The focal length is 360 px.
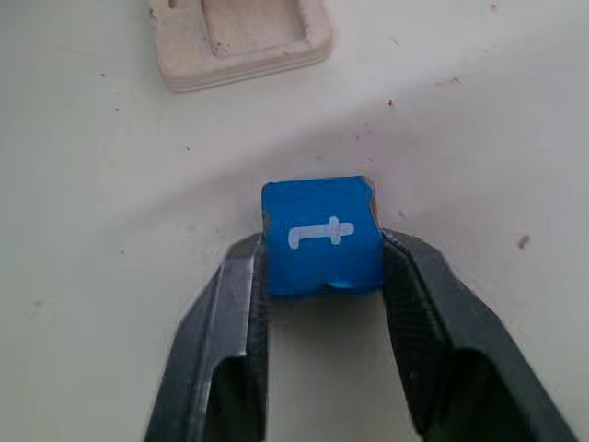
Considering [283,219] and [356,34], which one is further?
[356,34]

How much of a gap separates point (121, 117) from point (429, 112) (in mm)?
105

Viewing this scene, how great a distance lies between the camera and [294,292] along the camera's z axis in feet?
0.296

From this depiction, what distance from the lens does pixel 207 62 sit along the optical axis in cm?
12.6

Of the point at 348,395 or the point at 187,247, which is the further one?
the point at 187,247

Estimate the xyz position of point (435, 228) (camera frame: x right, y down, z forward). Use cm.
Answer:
(4.3, 0.2, 10.6)

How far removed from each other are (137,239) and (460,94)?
0.116 metres

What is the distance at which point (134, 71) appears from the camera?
5.19 inches

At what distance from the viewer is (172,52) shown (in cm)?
12.6

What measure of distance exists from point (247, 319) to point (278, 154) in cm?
6.6

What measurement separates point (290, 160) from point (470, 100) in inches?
2.52

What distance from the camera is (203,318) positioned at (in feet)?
0.213

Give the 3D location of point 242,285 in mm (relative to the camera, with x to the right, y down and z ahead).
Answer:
(-9, 13, 70)

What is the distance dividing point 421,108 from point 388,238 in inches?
2.14

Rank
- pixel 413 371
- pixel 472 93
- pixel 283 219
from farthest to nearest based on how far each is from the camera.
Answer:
pixel 472 93
pixel 283 219
pixel 413 371

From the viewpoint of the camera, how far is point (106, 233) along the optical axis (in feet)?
0.371

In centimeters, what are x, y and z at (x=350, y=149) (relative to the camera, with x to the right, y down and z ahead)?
(1.9, -2.3, 11.6)

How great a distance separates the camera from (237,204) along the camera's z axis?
11.3 cm

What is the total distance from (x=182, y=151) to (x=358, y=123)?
0.059 m

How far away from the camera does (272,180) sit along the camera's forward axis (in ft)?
0.378

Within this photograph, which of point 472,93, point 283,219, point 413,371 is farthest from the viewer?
point 472,93

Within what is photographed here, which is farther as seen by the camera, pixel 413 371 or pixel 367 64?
pixel 367 64

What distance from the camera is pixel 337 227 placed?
92 mm
